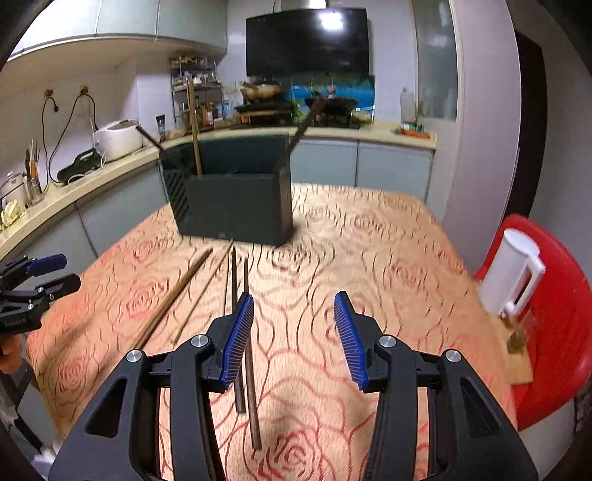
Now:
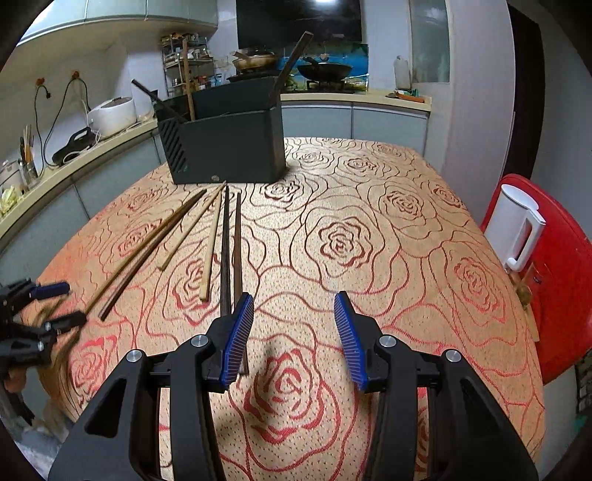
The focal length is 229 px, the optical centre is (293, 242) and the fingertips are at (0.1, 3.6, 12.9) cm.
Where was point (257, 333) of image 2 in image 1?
[267, 415]
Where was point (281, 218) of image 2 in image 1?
[288, 294]
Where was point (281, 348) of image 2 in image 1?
[289, 428]
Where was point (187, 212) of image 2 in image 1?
[195, 275]
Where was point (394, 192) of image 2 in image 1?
[399, 260]
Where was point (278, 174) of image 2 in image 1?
[285, 236]
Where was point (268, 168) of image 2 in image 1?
[275, 231]
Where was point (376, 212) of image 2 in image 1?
[380, 288]
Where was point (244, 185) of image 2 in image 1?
[250, 247]
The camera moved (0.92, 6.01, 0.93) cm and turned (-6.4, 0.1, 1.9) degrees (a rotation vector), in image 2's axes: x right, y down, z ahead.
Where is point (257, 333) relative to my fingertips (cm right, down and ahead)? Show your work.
Same point in image 1: (267, 415)
Lens distortion: too large to triangulate
Depth: about 15.3 cm
Right of the camera: about -2.6 cm
Down from the camera: about 6.5 cm
Offset = (right, down, depth) - fingertips = (-2.6, 6.5, 15.3) - (0.1, 3.6, 12.9) = (-2.7, 2.9, 2.4) cm
Between the fingers? no
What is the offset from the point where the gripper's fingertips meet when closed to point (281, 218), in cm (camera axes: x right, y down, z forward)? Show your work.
Same point in image 1: (288, 294)
Lens distortion: small
Without the rotation = (288, 294) rotated by (6.4, -0.1, -1.9) degrees = (289, 268)
Disparity in y = 268 - 218 = 50 px
Pixels from centre = 268 - 242 = 26 px
Depth = (focal length * move down - pixels from centre * move ahead) / disparity = (229 * 6.01 - 26 * 0.93) / 50 = (1376.29 - 24.18) / 50 = 1352.11 / 50 = 27.0 cm
Right of the camera = (x - centre x) * depth / focal length = (281 - 293) * 27.0 / 229 = -1.4 cm
Down from the camera = (y - centre y) * depth / focal length = (218 - 242) * 27.0 / 229 = -2.8 cm
Offset = (right, down, depth) - fingertips = (-1.4, -2.8, 27.0) - (0.1, 3.6, 12.9) = (-1.5, -6.4, 14.1) cm
Between the fingers? no
